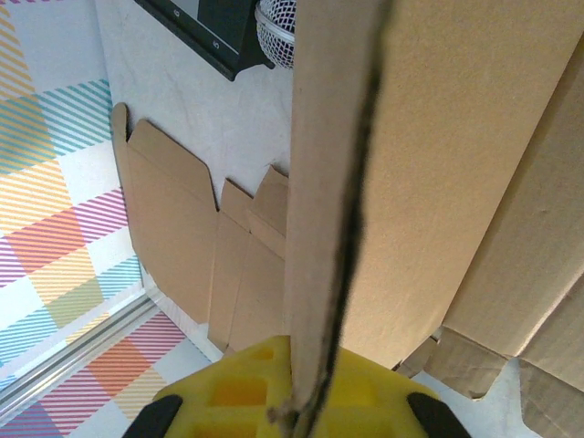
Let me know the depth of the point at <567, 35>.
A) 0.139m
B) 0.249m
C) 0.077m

A)

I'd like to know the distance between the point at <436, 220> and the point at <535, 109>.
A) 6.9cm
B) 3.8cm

A)

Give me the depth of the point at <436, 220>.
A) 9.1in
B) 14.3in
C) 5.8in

C)

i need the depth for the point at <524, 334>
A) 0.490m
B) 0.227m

B)

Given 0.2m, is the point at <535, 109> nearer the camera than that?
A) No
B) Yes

B)

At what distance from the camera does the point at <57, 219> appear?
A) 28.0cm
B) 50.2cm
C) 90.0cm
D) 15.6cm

B)

